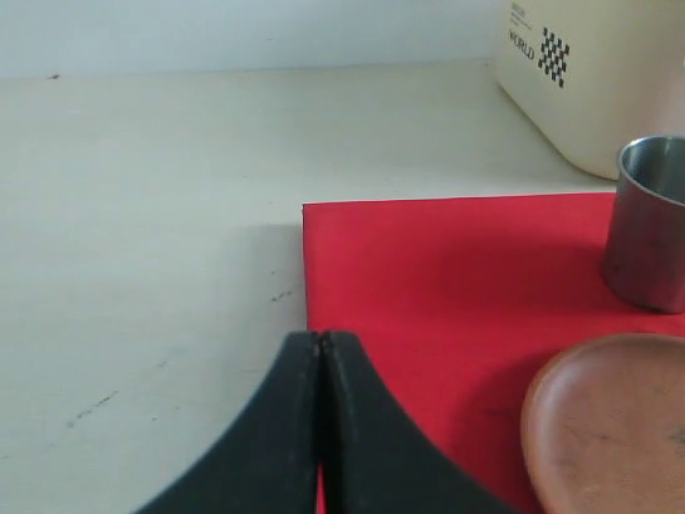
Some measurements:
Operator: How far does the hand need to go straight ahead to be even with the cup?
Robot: around 19.2 cm
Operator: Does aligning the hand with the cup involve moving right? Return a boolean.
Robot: true
